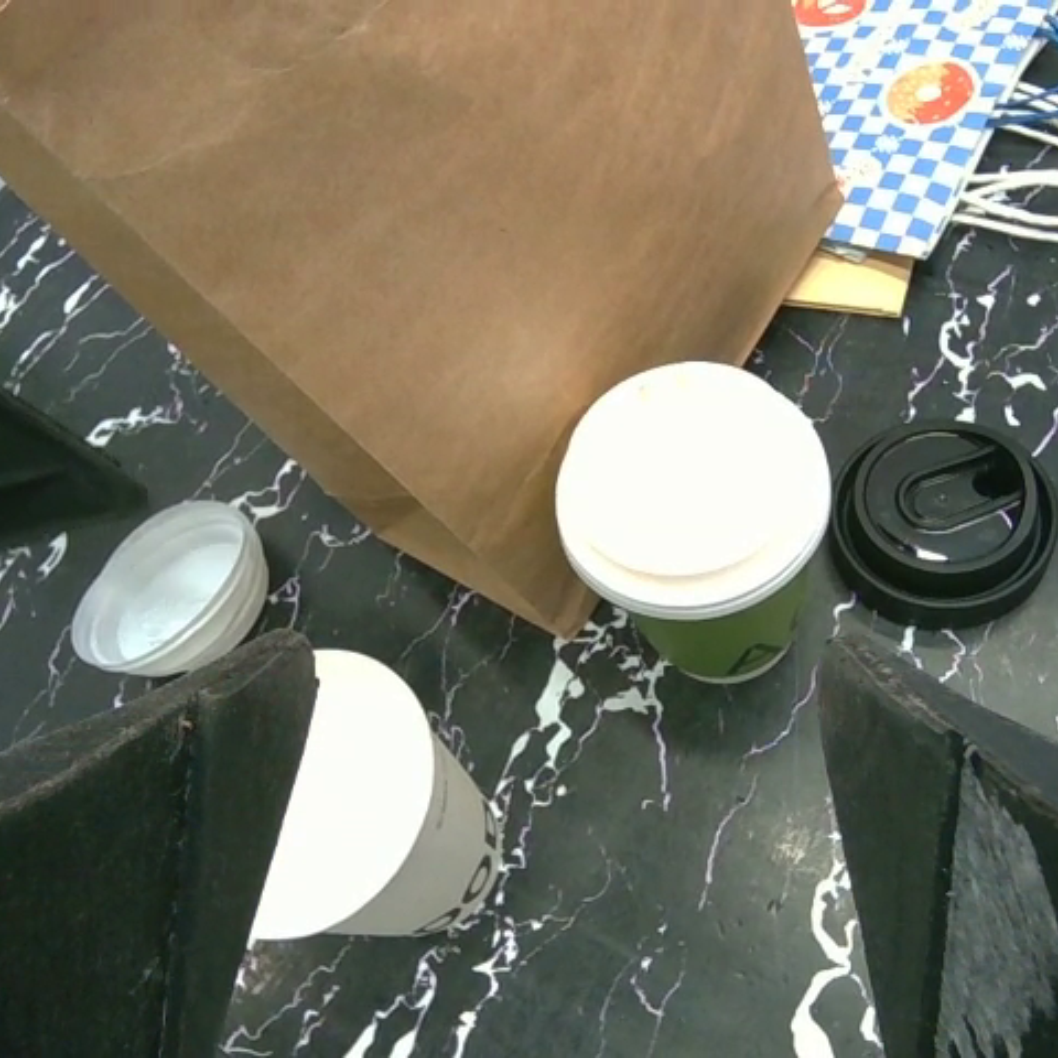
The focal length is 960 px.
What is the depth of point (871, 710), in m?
0.120
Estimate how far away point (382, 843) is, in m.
0.277
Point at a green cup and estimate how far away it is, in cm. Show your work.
Location: (693, 530)
Edges: (557, 477), (815, 552)
Apparent size = sqrt((815 - 557)^2 + (552 - 477)^2) = 269 px
Real size: about 8.6 cm
Depth = focal length * real size / apparent size = 960 * 8.6 / 269 = 30.7 cm
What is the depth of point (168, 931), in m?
0.100
